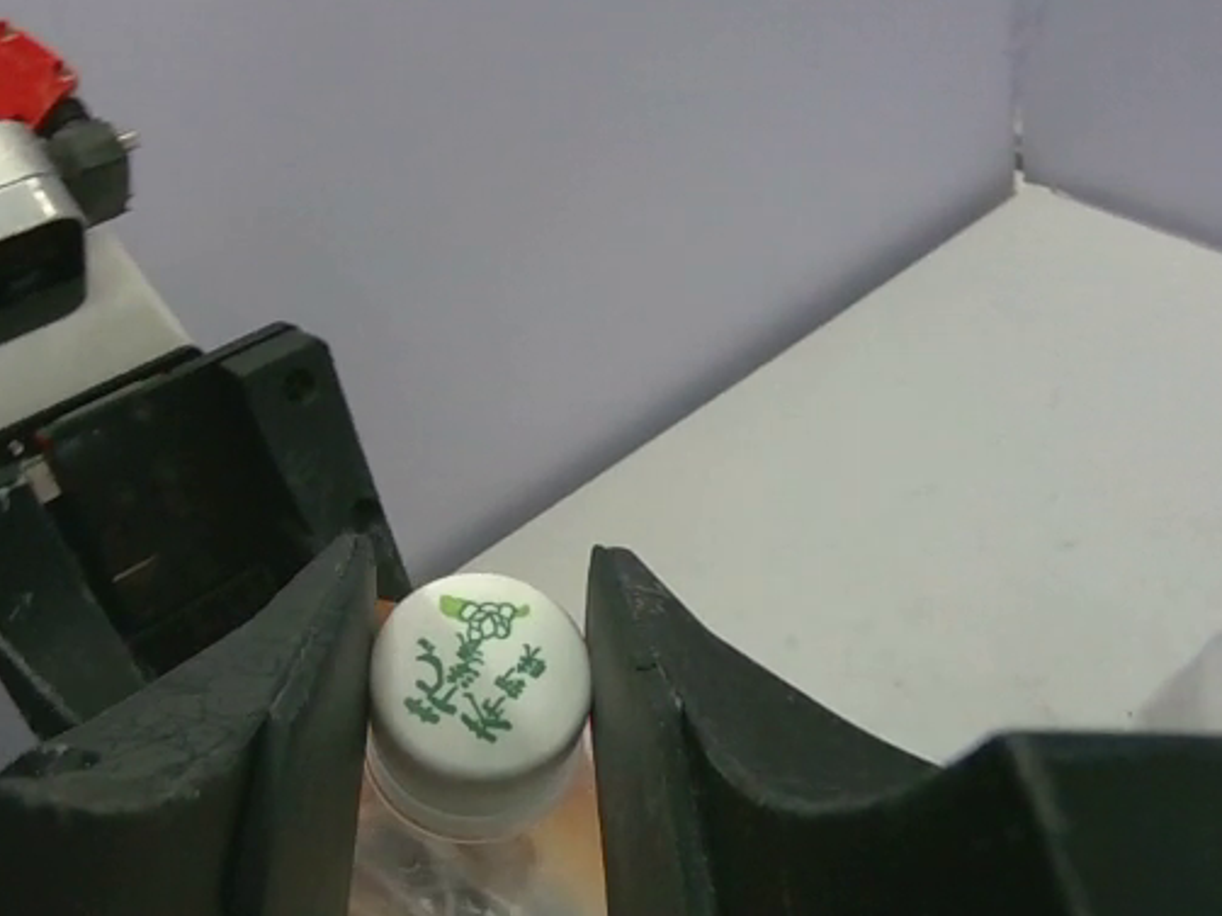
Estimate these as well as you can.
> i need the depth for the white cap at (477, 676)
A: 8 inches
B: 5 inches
B
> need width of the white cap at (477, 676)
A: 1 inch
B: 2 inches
A
